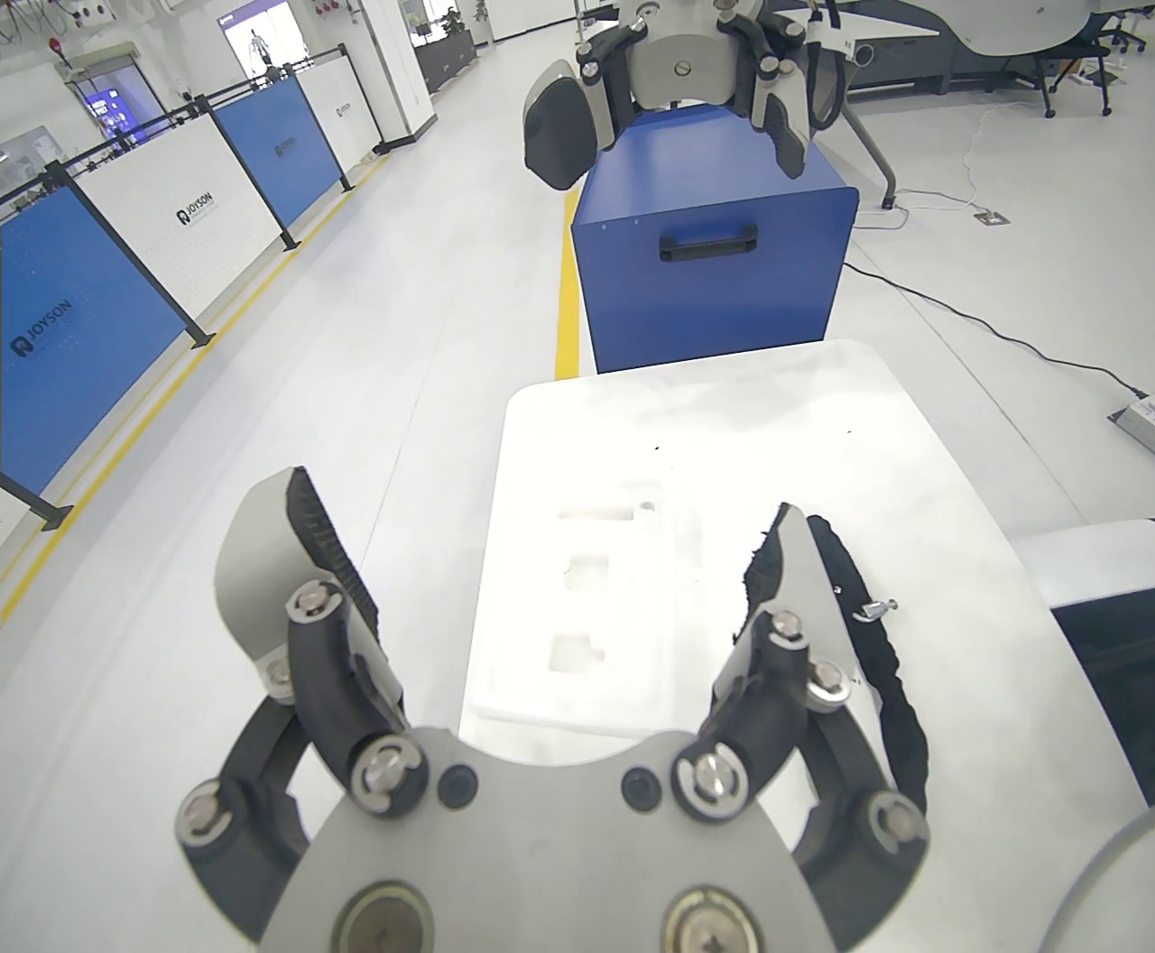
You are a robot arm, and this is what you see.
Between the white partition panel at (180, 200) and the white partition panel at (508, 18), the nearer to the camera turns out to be the white partition panel at (180, 200).
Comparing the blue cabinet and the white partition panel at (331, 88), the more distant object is the white partition panel.
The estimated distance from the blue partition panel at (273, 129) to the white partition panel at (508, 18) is 3730 millimeters.
